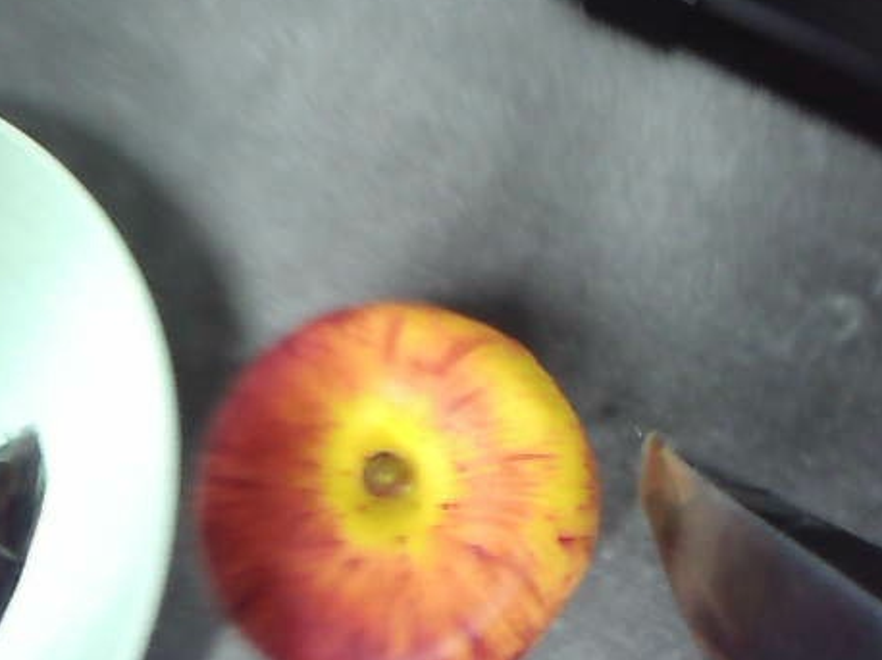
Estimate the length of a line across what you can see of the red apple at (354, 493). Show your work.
Actual size ≈ 6.5 cm
Edge pixels: (202, 473), (595, 527)
Size in pixels = √((595 - 202)² + (527 - 473)²) = 397 px
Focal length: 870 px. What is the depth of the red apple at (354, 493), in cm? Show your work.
Distance from the camera = focal length × actual size / size in pixels = 870 × 6.5 / 397 = 14.2 cm
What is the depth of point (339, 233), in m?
0.214
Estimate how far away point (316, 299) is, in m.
0.211
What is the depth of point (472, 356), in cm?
14.2
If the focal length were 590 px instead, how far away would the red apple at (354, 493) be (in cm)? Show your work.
Distance from the camera = focal length × actual size / size in pixels = 590 × 6.5 / 397 = 9.7 cm
